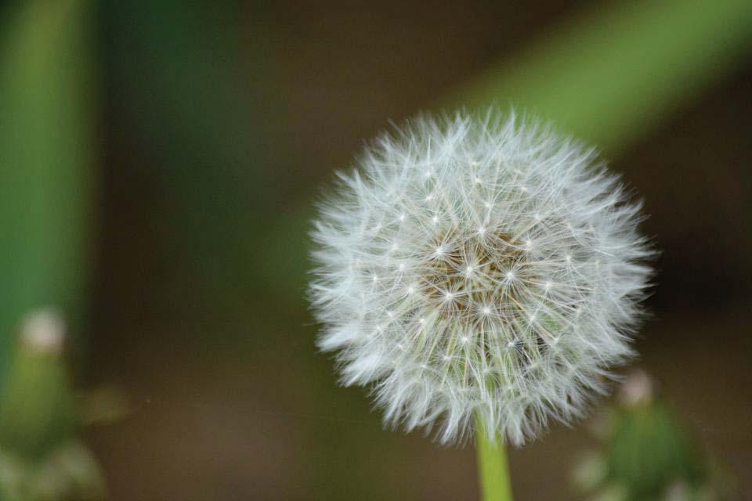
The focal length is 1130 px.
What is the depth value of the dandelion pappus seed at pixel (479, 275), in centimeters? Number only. 14.4
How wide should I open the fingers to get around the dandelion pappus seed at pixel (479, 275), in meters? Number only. 0.043
